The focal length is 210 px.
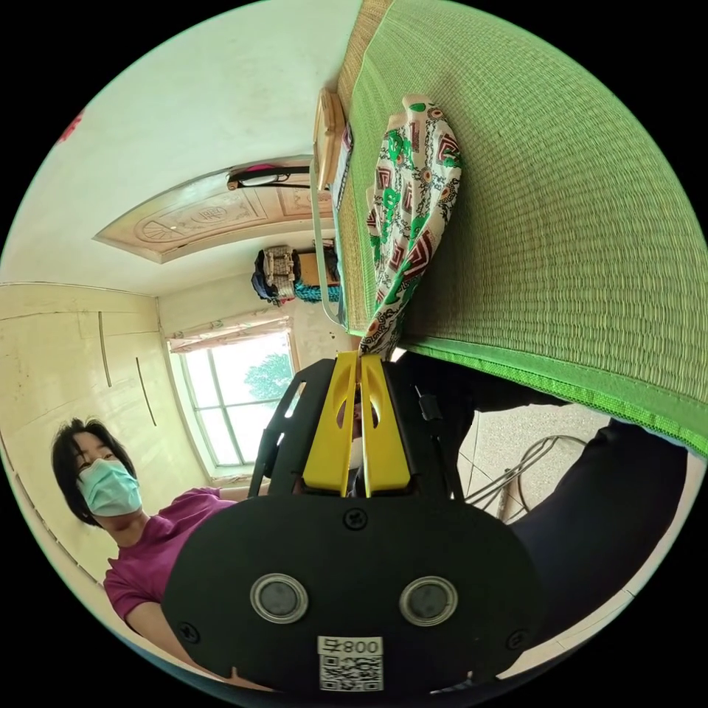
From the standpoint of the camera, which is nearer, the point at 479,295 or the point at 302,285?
the point at 479,295

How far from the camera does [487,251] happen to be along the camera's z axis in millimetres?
179

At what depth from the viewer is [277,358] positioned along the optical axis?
343.1cm

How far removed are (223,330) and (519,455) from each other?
3.73 meters

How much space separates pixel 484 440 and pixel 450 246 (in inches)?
46.06

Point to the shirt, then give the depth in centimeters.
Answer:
(408, 214), 29.4 centimeters

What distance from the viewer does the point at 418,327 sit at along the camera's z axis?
33.5cm

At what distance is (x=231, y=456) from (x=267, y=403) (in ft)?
5.51

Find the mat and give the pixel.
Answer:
(574, 206)

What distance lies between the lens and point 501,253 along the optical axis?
162 mm

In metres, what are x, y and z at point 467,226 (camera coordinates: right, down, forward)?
(0.139, -0.161, 0.196)

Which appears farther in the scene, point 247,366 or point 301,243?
point 247,366

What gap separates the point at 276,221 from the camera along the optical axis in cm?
183.8

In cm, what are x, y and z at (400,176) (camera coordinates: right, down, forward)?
(8.5, -32.6, 27.5)

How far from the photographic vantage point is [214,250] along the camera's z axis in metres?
1.87

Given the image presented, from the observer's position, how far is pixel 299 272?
7.845ft

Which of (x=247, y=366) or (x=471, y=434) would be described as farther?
(x=247, y=366)

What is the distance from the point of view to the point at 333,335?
3.45m

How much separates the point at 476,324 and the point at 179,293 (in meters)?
4.13
